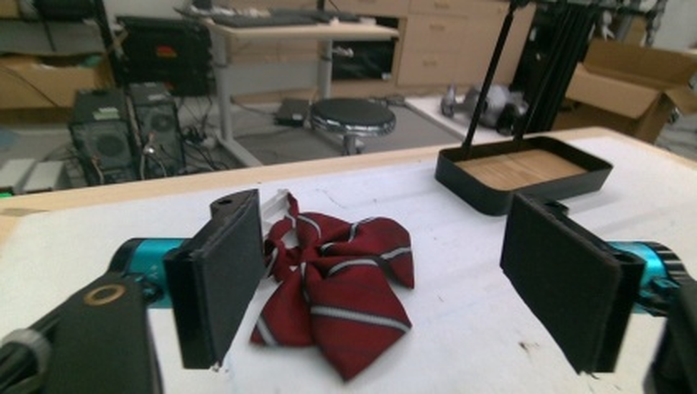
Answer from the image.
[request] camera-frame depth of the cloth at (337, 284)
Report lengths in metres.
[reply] 0.220 metres
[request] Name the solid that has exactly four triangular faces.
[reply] A tetrahedron
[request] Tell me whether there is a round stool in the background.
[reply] Yes, there is.
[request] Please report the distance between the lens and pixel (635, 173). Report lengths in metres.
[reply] 0.479 metres
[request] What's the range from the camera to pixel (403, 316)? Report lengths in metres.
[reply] 0.220 metres
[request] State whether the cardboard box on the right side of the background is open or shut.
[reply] Open
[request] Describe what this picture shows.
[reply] A dark red bow with grey stripes lies on a white tabletop between two black gripper fingers, with a black-rimmed tray behind it and a cluttered room with desks, a stool and cardboard boxes in the background.
